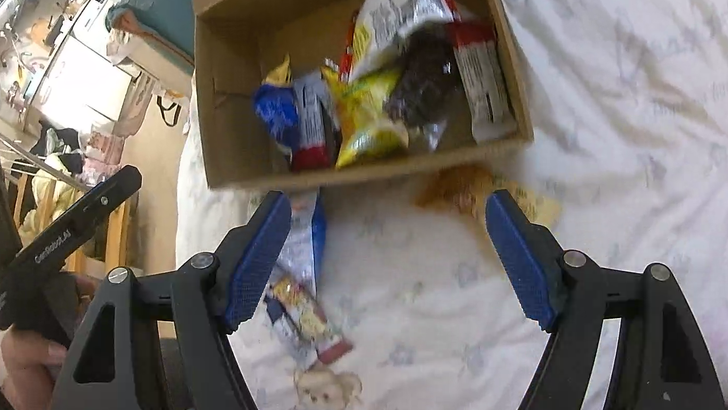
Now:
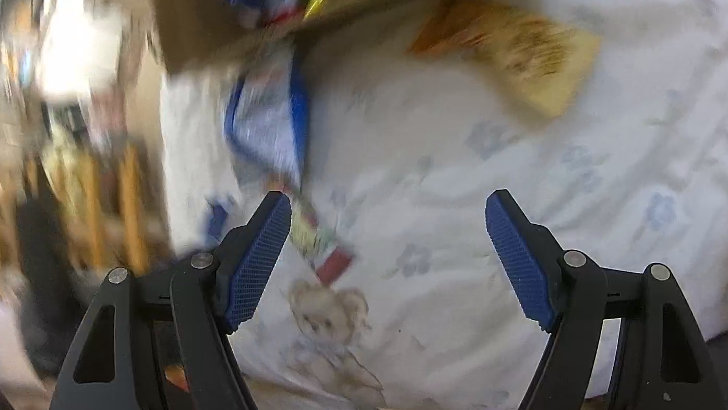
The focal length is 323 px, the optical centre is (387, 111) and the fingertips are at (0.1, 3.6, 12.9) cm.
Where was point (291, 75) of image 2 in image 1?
[315, 207]
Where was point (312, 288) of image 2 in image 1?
[315, 368]
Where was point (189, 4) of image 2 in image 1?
[230, 123]
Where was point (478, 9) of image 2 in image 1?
[471, 177]
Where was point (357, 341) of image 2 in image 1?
out of view
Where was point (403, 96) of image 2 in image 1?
[405, 234]
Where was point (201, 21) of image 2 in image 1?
[239, 141]
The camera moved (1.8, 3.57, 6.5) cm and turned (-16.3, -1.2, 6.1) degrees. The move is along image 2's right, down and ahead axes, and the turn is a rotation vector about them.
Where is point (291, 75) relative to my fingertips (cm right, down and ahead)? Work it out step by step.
In image 1: (315, 207)
Lens distortion: too large to triangulate
Depth ≈ 22.8 cm
Right of the camera ≈ -7.0 cm
Down from the camera ≈ -2.6 cm
From the fingertips = (right, down, depth) - fingertips = (-7.0, -2.6, 22.8) - (0.1, 3.6, 12.9) = (-7.1, -6.2, 9.9) cm
Between the fingers? no
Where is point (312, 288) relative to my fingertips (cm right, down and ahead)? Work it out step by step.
In image 1: (315, 368)
Lens distortion: too large to triangulate
Depth ≈ 21.2 cm
Right of the camera ≈ -5.6 cm
Down from the camera ≈ 13.3 cm
From the fingertips = (right, down, depth) - fingertips = (-5.6, 13.3, 21.2) - (0.1, 3.6, 12.9) = (-5.7, 9.7, 8.3) cm
Between the fingers? no
